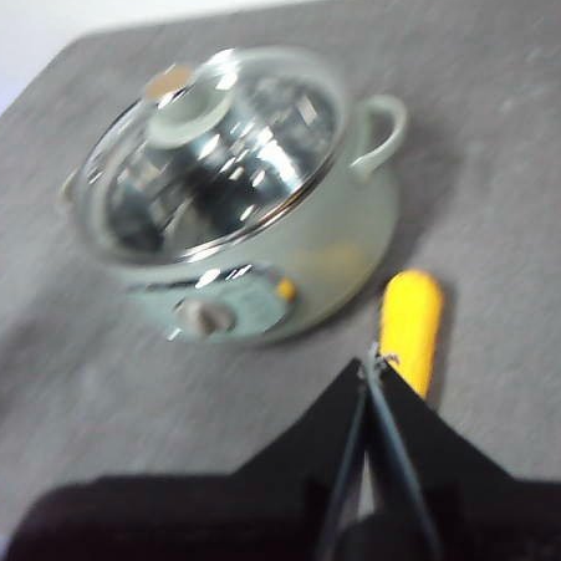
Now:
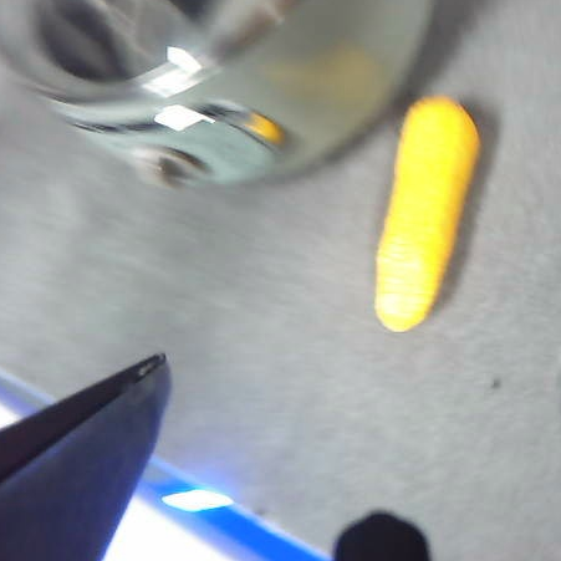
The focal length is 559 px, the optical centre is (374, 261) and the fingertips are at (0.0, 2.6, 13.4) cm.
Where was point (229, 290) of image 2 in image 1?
[242, 439]
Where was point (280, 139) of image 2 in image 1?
[293, 297]
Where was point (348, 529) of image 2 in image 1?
out of view
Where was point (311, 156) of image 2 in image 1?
[312, 319]
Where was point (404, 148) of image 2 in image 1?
[388, 308]
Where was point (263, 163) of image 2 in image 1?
[278, 317]
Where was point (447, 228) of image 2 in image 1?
[427, 364]
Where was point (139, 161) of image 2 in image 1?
[183, 312]
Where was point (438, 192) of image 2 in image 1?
[418, 336]
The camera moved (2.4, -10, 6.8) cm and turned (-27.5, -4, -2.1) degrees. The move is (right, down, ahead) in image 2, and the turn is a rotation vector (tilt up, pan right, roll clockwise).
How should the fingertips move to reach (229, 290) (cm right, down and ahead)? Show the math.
In image 1: (242, 439)
Lens distortion: small
Corrected for the turn = (242, 439) rotated by (27.5, 4, 2.1) degrees = (285, 159)
Parallax in y = 159 − 290 = -131 px
Pixels from centre = 159 − 261 = -102 px
Depth = (focal length × move down − pixels from centre × move ahead) / parallax = (559 × (-10) − (-102) × 6.8) / (-131) = (-5590 − (-693.6)) / (-131) = -4896.4 / (-131) = 37.4 cm
Right of the camera = (x − centre x) × depth / focal length = (229 − 374) × 37.4 / 559 = -9.7 cm
Down from the camera = (y − centre y) × depth / focal length = (290 − 261) × 37.4 / 559 = 1.9 cm
From the fingertips = (right, down, depth) − fingertips = (-9.7, 1.9, 37.4) − (0.0, 2.6, 13.4) = (-9.7, -0.7, 24.0) cm
Between the fingers? no
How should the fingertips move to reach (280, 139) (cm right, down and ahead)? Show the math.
In image 1: (293, 297)
Lens distortion: small
Corrected for the turn = (293, 297) rotated by (27.5, 4, 2.1) degrees = (332, 12)
Parallax in y = 12 − 139 = -127 px
Pixels from centre = 12 − 261 = -249 px
Depth = (focal length × move down − pixels from centre × move ahead) / parallax = (559 × (-10) − (-249) × 6.8) / (-127) = (-5590 − (-1693.2)) / (-127) = -3896.8 / (-127) = 30.7 cm
Right of the camera = (x − centre x) × depth / focal length = (280 − 374) × 30.7 / 559 = -5.2 cm
Down from the camera = (y − centre y) × depth / focal length = (139 − 261) × 30.7 / 559 = -6.7 cm
From the fingertips = (right, down, depth) − fingertips = (-5.2, -6.7, 30.7) − (0.0, 2.6, 13.4) = (-5.2, -9.3, 17.3) cm
Between the fingers? no
